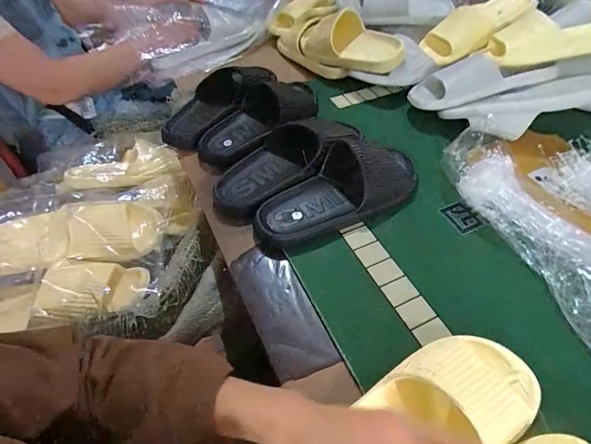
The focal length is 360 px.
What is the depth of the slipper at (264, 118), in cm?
64.1
